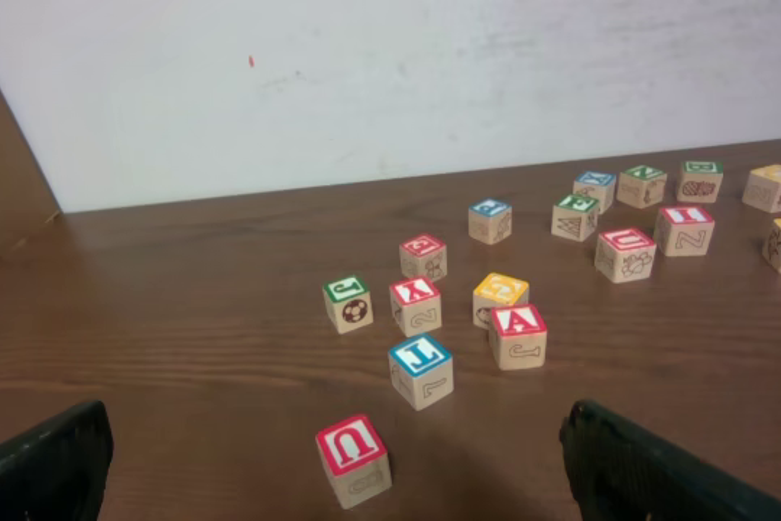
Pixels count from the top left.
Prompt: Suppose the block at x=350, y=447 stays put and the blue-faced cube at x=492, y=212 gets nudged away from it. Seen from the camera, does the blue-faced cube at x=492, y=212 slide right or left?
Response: Right.

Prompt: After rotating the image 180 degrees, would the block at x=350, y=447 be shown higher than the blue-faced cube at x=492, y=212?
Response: Yes.

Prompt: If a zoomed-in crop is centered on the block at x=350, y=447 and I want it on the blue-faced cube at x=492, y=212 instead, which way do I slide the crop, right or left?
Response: Right.

